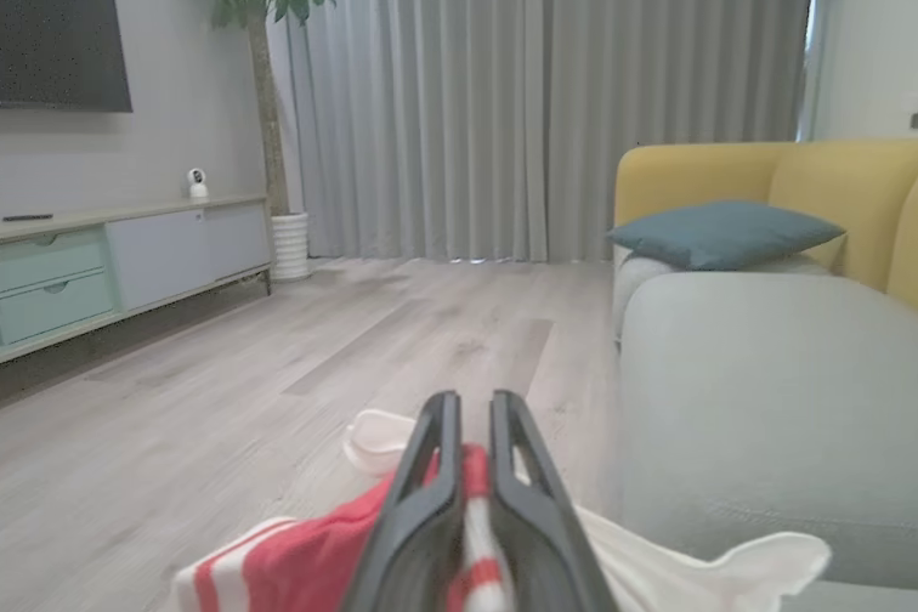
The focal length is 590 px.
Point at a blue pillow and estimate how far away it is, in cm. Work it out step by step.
Pixel: (717, 237)
Endpoints: (610, 236), (838, 236)
Apparent span = 838 - 610 = 228 px
Physical span ≈ 63.0 cm
Depth = focal length × physical span / apparent span = 590 × 63.0 / 228 = 163.0 cm
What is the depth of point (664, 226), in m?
1.733
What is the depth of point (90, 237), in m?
1.975
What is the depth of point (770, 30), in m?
3.168
